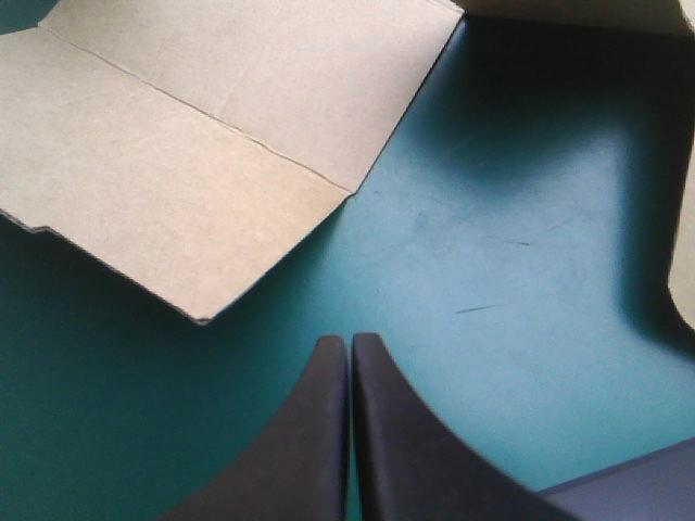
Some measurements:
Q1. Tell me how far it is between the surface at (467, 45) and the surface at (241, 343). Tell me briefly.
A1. Approximately 6.5 in.

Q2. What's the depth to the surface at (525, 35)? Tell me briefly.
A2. 9.6 in from the camera.

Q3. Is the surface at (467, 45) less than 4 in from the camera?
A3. no

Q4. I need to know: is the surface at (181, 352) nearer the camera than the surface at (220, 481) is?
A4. no

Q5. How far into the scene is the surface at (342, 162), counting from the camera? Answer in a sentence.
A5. It's roughly 9.2 in from the lens.

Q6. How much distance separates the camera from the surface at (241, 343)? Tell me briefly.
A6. Around 8.5 in.

